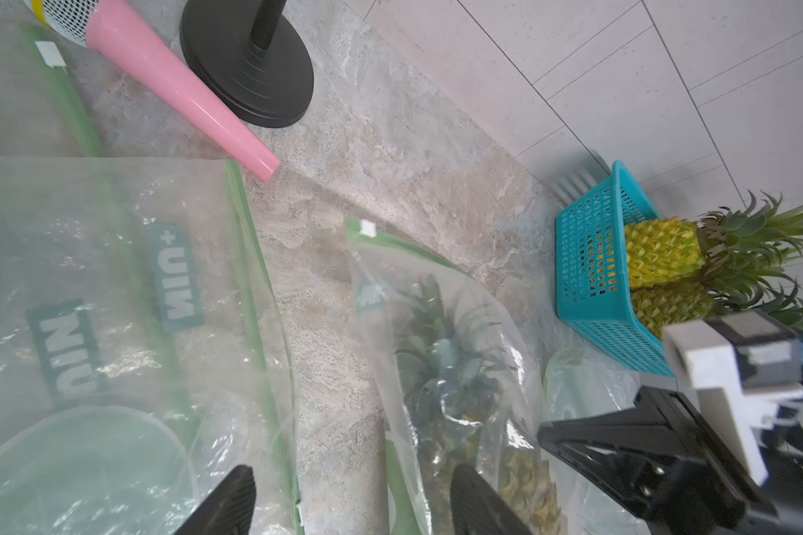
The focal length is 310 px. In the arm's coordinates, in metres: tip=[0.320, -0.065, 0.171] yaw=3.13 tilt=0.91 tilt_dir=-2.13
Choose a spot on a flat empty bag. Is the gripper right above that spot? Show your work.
Flat empty bag: at (63, 292)
Going straight down, the gripper lands at: (232, 426)
Offset right in the image: about -0.102 m
Offset up in the image: about 0.074 m
Image right, in the arm's axes = (cos(yaw), sin(yaw)) = (cos(3.13), sin(3.13)) = (-1.000, 0.012)
Image up, in the arm's axes = (-sin(yaw), cos(yaw)) = (-0.012, -1.000)
Move = offset right * image right + offset up * image up = -0.102 * (-1.000, 0.012) + 0.074 * (-0.012, -1.000) = (0.101, -0.075) m
Goal = tip + move = (0.320, -0.065) + (0.101, -0.075) = (0.421, -0.140) m
Length of the move = sqrt(0.101^2 + (-0.075)^2) = 0.126 m
Lined up (within 0.02 m)? 0.126 >= 0.02, so no
